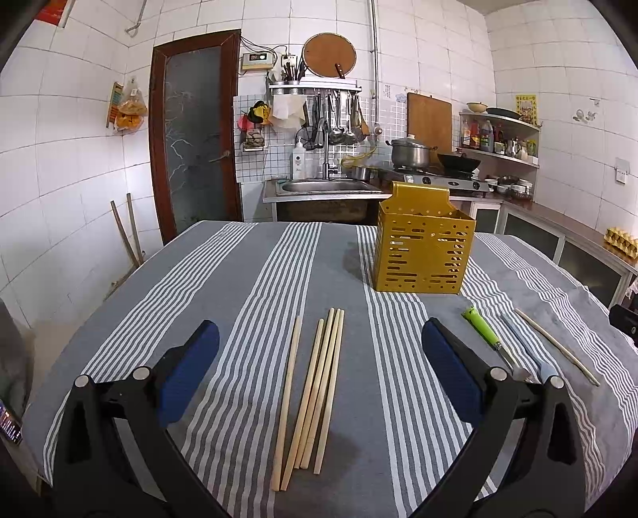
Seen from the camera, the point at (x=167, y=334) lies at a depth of 26.8 centimeters.
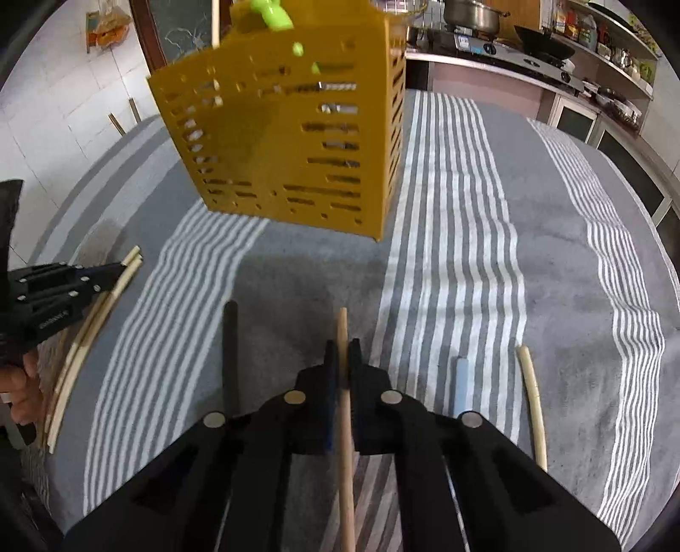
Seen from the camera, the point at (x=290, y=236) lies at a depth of 17.9 centimeters.
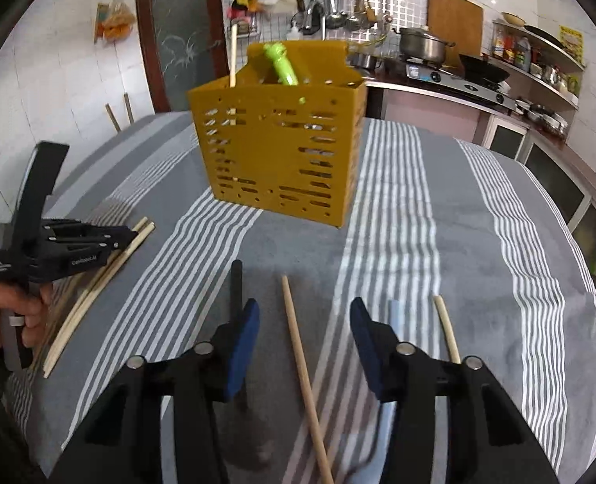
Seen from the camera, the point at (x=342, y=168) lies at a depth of 18.4 centimeters.
